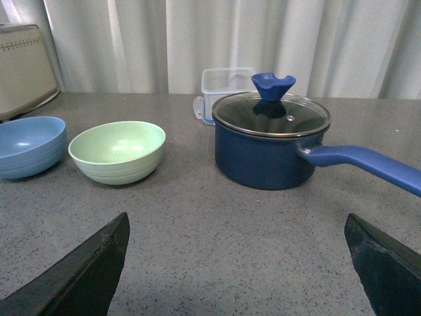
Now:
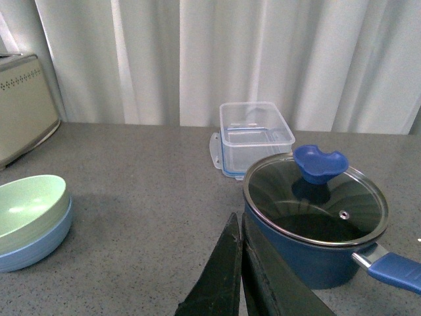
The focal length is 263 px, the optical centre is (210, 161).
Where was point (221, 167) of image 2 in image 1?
[202, 117]
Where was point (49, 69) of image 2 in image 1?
[49, 39]
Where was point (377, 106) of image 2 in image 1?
[346, 71]
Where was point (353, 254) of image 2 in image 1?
[298, 148]
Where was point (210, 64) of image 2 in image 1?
[194, 33]
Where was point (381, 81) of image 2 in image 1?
[348, 48]
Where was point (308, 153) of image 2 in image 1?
[264, 77]
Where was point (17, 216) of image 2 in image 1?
[20, 147]
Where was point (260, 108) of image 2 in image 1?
[240, 74]
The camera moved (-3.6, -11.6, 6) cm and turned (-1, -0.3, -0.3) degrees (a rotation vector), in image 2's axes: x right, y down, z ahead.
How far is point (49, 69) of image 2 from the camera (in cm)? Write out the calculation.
In image 1: (49, 39)
Lens distortion: small
With the camera's turn undone = (49, 39) rotated by (1, 0.3, 0.3) degrees = (50, 33)
Parallax in y = 33 - 69 = -36 px
Pixels from centre = 33 - 161 = -128 px
Depth = (focal length · move down - pixels from centre · move ahead) / parallax = (263 · (-11.6) - (-128) · 6) / (-36) = (-3050.8 - (-768)) / (-36) = -2282.8 / (-36) = 63.4 cm
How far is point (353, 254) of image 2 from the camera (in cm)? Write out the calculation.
In image 1: (298, 148)
Lens distortion: small
With the camera's turn undone = (298, 148) rotated by (1, 0.3, 0.3) degrees = (300, 144)
Parallax in y = 144 - 254 = -110 px
Pixels from centre = 144 - 161 = -17 px
Depth = (focal length · move down - pixels from centre · move ahead) / parallax = (263 · (-11.6) - (-17) · 6) / (-110) = (-3050.8 - (-102)) / (-110) = -2948.8 / (-110) = 26.8 cm
